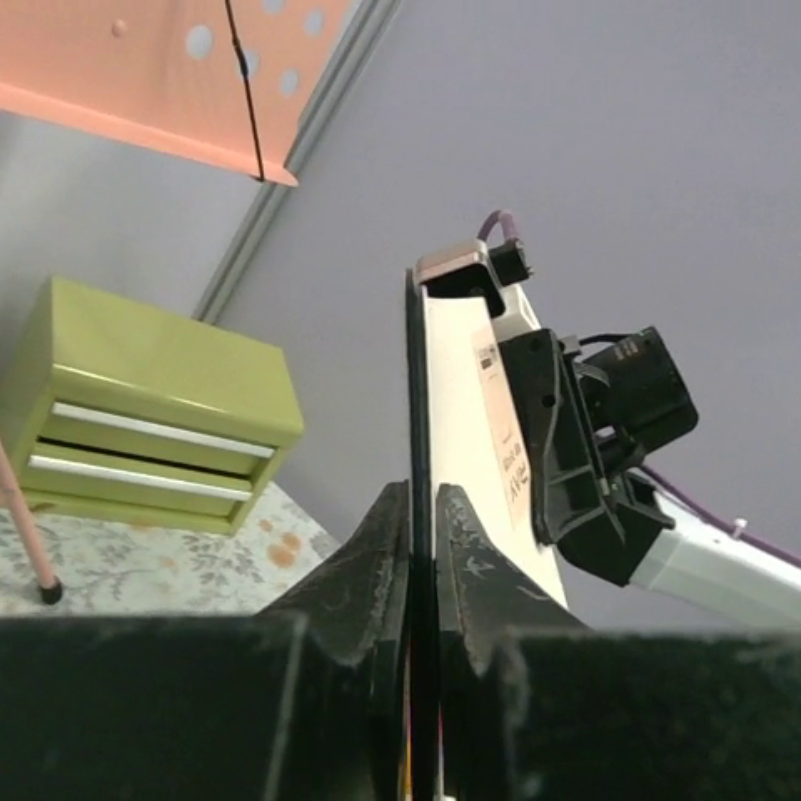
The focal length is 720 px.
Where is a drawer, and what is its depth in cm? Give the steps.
Position in the image: (84, 426)
Edge pixels: (46, 421), (268, 460)
Size in pixels = sqrt((268 - 46)^2 + (460 - 421)^2) = 225 px
Real size ≈ 24.0 cm
Depth = focal length * real size / size in pixels = 720 * 24.0 / 225 = 76.8 cm
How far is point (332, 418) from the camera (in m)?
1.02
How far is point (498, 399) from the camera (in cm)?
31.0
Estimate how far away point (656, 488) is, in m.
0.51
